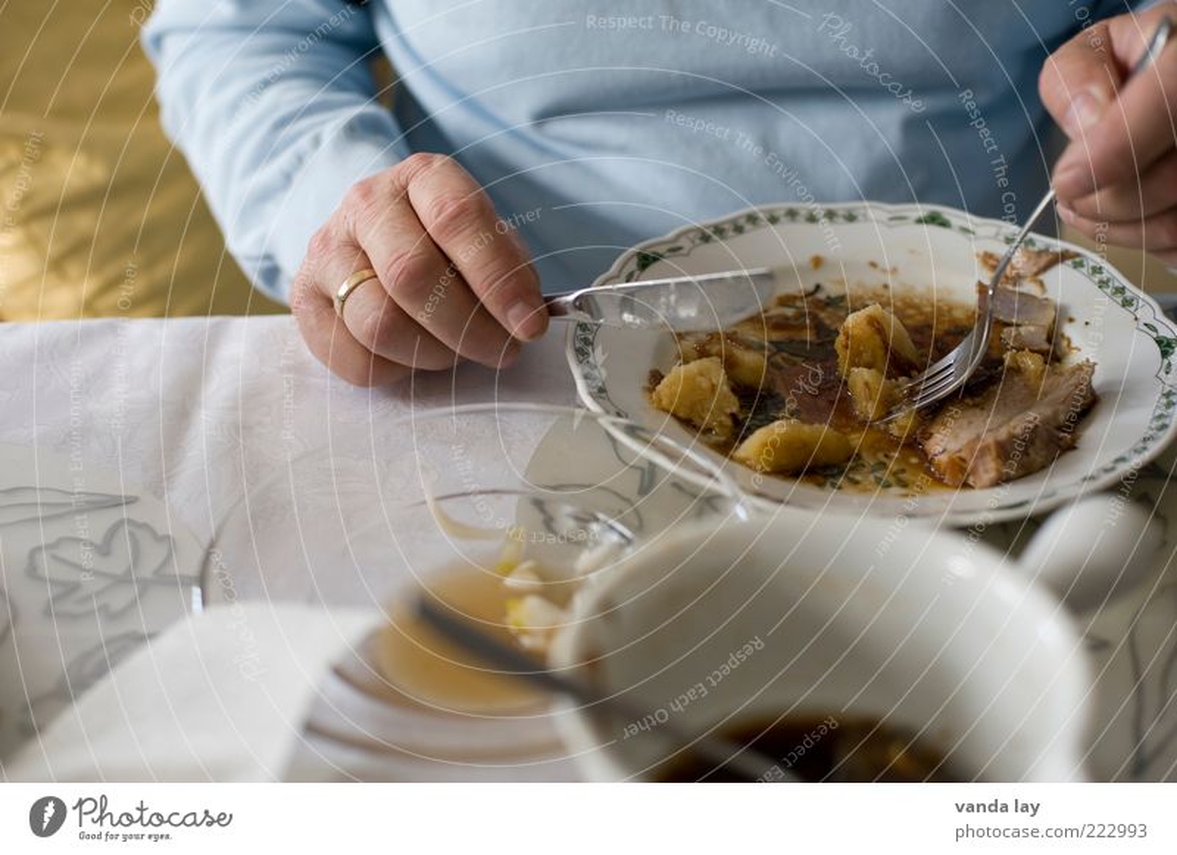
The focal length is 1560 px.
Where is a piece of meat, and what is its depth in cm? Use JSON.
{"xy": [1010, 423], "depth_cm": 64.5}
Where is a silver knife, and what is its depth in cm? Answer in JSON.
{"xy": [671, 300], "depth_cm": 72.4}
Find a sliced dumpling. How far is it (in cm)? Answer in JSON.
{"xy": [792, 448], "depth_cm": 64.3}
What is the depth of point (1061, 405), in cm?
65.8
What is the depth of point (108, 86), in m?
0.89
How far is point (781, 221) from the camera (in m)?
0.78
